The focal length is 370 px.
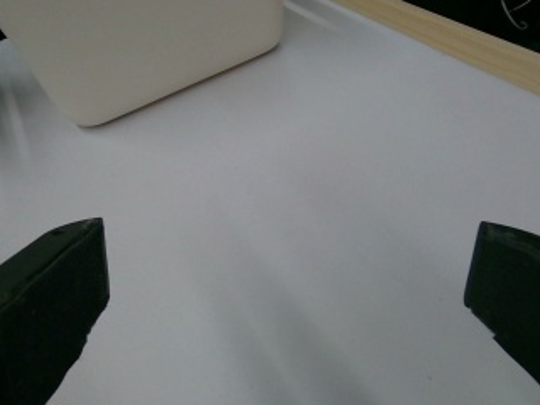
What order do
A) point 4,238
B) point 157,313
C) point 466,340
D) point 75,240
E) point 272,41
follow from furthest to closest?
point 272,41 > point 4,238 > point 157,313 > point 466,340 > point 75,240

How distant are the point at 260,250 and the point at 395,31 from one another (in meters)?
0.315

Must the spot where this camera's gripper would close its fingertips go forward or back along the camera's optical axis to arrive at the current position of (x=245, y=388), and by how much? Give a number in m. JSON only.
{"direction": "forward", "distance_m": 0.077}

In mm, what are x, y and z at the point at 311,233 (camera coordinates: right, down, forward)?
(27, 21, 247)

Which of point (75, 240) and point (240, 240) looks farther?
point (240, 240)

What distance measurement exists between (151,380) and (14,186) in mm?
218

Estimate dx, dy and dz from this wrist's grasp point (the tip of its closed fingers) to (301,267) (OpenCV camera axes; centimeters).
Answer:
(1.7, 3.4, 11.9)

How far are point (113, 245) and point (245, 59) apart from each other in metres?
0.231

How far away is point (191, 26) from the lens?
31.6cm

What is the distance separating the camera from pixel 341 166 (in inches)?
11.21

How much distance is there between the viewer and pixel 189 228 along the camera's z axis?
10.15 inches

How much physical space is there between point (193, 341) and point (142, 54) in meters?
0.238

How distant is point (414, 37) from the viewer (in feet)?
1.325

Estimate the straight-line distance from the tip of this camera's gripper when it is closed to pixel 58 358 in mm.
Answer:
67

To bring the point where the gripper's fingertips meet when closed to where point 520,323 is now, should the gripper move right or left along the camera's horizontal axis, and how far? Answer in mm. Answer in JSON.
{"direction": "right", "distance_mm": 49}

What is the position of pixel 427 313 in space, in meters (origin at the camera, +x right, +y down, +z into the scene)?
(0.087, 0.061, 0.209)

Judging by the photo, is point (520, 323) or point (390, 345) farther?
point (390, 345)

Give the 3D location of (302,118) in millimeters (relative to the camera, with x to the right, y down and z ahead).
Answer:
(28, -73, 323)

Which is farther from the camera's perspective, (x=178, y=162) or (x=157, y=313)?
(x=178, y=162)

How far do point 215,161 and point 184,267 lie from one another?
98mm

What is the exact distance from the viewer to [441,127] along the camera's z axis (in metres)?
0.304

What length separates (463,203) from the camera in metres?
0.255

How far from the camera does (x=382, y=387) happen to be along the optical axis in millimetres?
186

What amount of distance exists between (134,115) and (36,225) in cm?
13.6

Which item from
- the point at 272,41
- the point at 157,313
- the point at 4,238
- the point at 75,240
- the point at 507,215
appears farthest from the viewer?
the point at 272,41

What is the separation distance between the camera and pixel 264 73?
14.68 inches

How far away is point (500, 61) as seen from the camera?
0.373m
